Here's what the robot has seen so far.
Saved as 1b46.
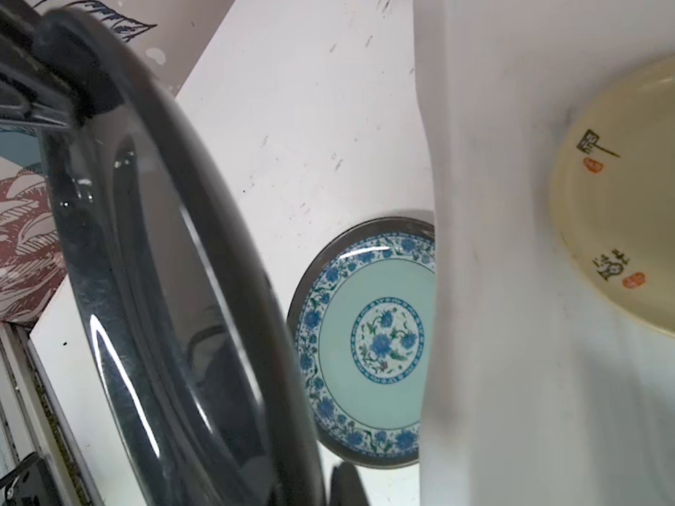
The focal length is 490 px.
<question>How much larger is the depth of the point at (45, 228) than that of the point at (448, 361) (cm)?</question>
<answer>about 44.8 centimeters</answer>
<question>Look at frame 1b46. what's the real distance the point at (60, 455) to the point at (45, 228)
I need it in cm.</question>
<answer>about 26.9 centimeters</answer>
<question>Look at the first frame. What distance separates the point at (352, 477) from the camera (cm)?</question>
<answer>about 9.2 centimeters</answer>
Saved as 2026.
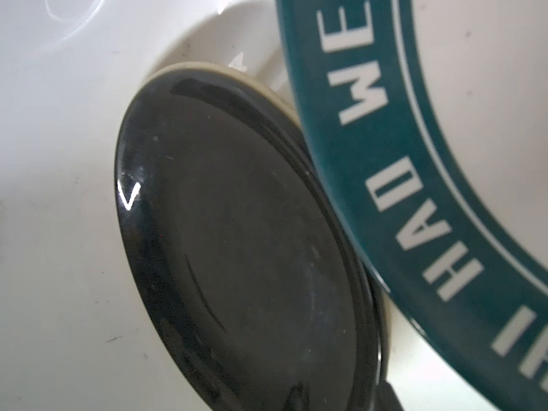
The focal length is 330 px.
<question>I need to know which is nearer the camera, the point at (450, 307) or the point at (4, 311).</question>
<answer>the point at (450, 307)</answer>
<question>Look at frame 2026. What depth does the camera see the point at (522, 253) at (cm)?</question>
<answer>about 5.9 centimeters</answer>
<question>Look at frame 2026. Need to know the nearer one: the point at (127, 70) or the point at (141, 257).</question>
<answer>the point at (127, 70)</answer>
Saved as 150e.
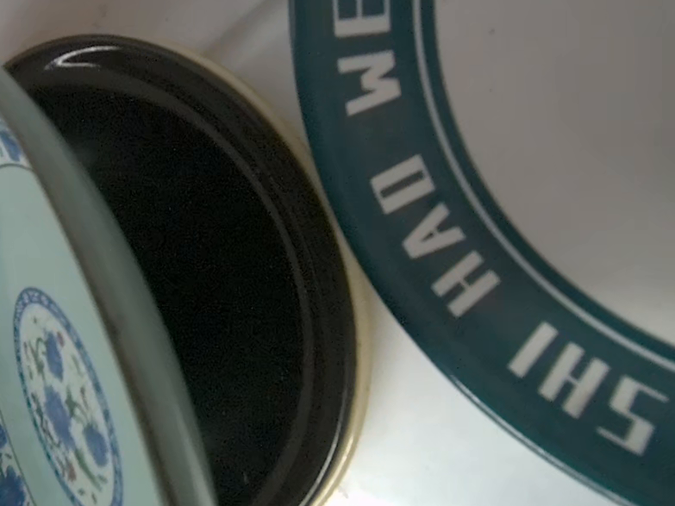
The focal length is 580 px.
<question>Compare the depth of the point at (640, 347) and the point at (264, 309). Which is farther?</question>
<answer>the point at (264, 309)</answer>
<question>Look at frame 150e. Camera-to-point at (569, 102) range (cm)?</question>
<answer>about 11.5 centimeters</answer>
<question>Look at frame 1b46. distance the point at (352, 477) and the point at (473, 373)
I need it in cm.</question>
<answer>about 9.1 centimeters</answer>
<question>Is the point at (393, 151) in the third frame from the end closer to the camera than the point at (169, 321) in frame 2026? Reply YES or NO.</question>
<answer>NO</answer>
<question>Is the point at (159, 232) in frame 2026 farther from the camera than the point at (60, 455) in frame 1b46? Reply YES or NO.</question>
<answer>NO</answer>
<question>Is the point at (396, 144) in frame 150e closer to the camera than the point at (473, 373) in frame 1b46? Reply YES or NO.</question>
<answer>YES</answer>
